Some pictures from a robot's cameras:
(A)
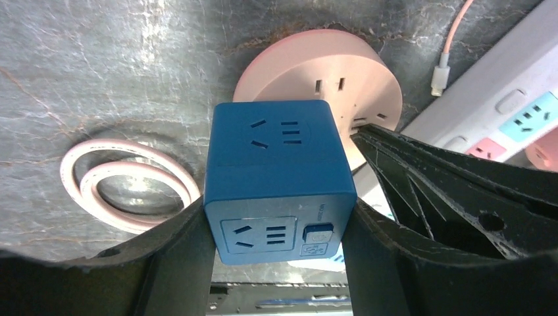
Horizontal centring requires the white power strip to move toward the left.
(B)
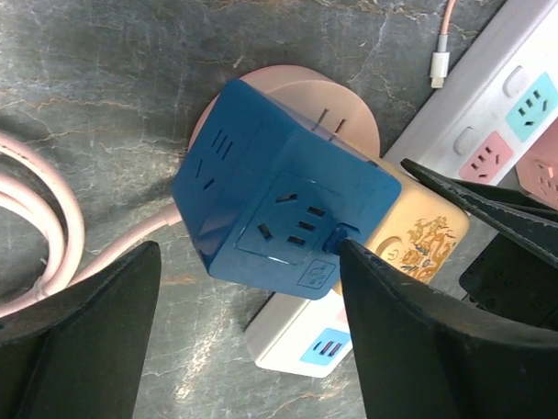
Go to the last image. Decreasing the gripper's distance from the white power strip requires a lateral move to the right.
